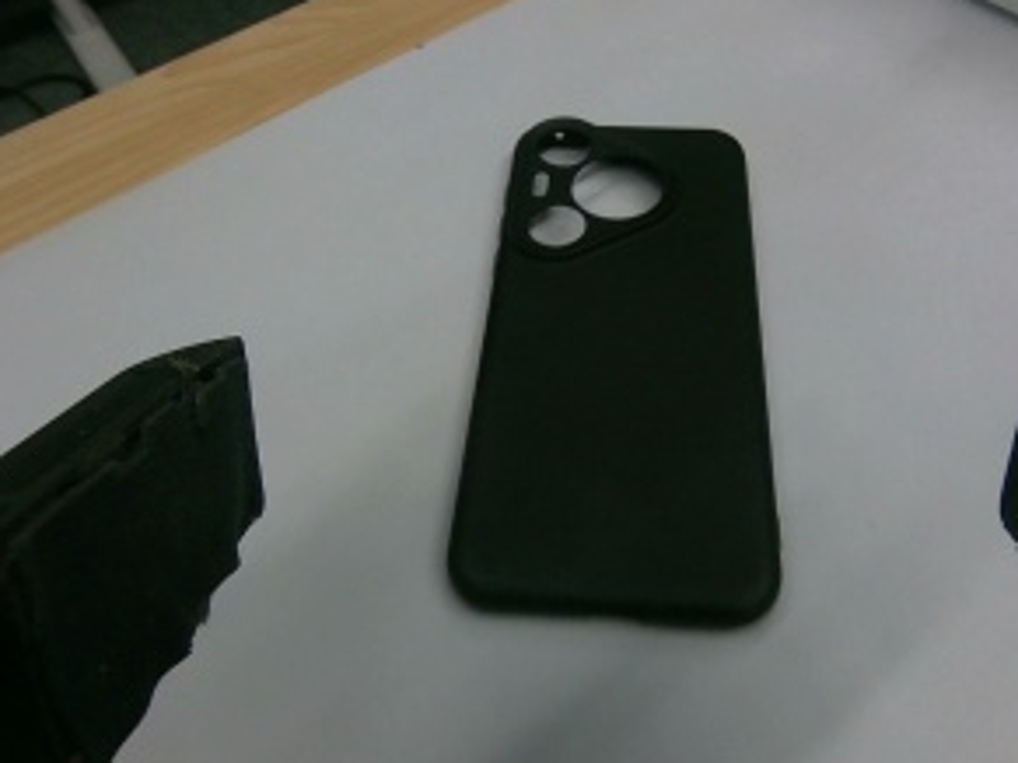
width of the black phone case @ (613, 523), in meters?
0.075

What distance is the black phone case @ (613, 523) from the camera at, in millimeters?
179

